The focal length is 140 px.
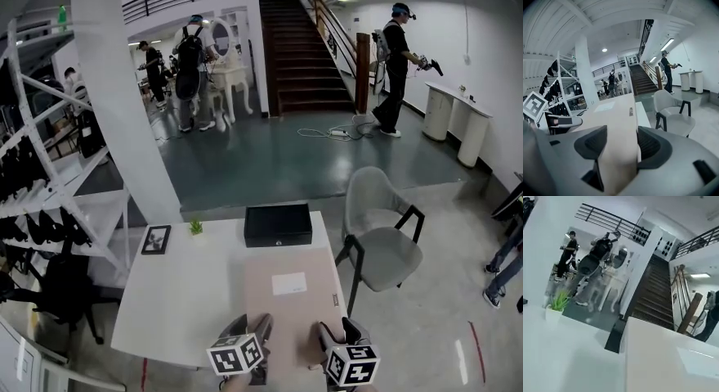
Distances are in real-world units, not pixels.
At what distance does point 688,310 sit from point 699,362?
3376 millimetres

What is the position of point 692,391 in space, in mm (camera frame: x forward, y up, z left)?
(84, -81, -58)

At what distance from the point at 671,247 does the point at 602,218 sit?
3.93 meters

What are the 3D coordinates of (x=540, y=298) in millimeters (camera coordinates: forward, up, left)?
(1205, -9, 704)

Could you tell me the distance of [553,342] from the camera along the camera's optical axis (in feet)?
1.16

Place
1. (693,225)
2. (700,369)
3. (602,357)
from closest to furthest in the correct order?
1. (700,369)
2. (602,357)
3. (693,225)

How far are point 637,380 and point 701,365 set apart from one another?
0.08 metres

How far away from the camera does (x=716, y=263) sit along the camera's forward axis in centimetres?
365.1

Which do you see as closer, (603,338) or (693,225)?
(603,338)

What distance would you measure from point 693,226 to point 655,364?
8.38 meters

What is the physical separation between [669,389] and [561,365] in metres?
0.27

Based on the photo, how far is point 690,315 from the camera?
119.81 inches

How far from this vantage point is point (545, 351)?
30.6cm

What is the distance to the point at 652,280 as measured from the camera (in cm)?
495.1

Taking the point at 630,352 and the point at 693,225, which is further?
the point at 693,225

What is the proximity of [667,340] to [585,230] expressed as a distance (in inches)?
296.35

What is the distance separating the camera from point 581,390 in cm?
22.6

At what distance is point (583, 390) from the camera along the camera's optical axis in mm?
227

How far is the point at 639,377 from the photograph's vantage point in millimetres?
94

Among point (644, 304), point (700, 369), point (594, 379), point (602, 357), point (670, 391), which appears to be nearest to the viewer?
point (670, 391)

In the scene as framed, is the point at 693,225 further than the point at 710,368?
Yes

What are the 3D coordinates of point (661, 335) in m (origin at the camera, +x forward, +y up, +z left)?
(0.152, -0.049, -0.047)

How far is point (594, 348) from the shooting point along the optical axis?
1.314 feet
